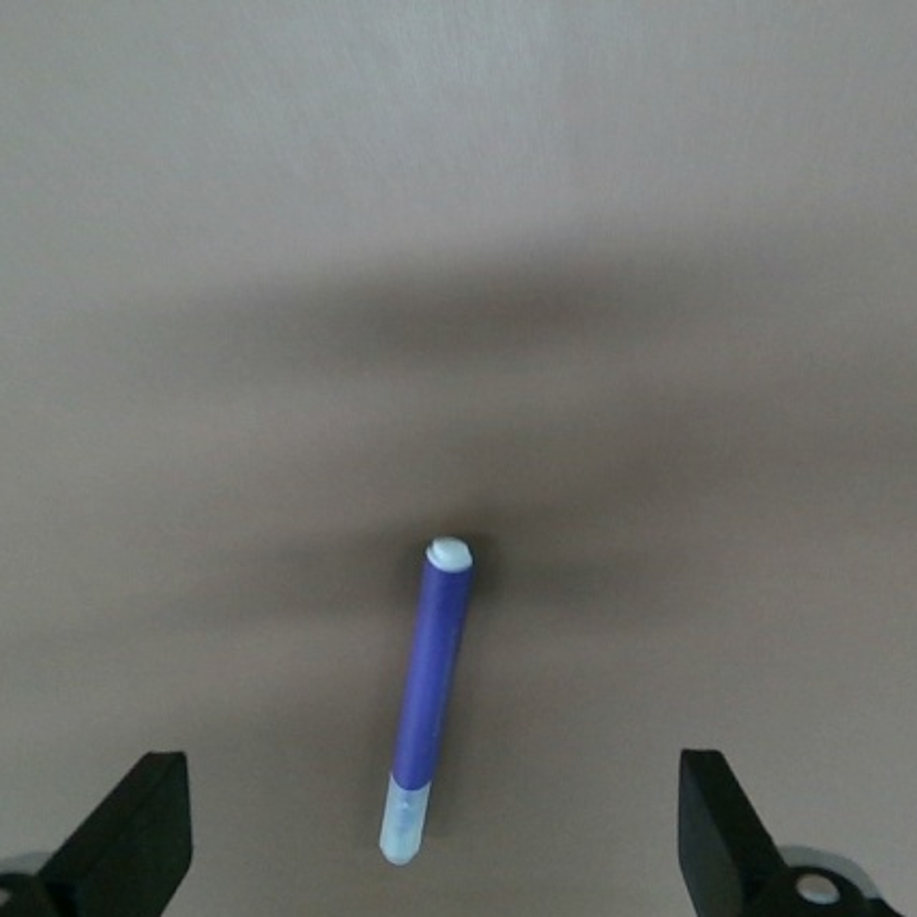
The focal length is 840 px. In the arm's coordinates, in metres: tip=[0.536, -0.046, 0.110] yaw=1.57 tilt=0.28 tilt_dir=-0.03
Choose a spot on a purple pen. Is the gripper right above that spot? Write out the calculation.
Purple pen: at (445, 587)
Spot straight below the gripper: (456, 522)
Gap right in the picture: about -0.004 m
Gap up in the picture: about -0.019 m
Picture right, in the arm's axes = (cos(yaw), sin(yaw)) = (cos(1.57), sin(1.57)) = (0.001, 1.000)
Picture up, in the arm's axes = (-sin(yaw), cos(yaw)) = (-1.000, 0.001)
Move = gap right * picture right + gap up * picture up = -0.004 * (0.001, 1.000) + (-0.019) * (-1.000, 0.001) = (0.019, -0.004) m
Goal = tip + move = (0.536, -0.046) + (0.019, -0.004) = (0.555, -0.050) m
Distance to move = sqrt(0.019^2 + (-0.004)^2) = 0.019 m
Lined up (within 0.02 m)? 0.019 < 0.02, so yes
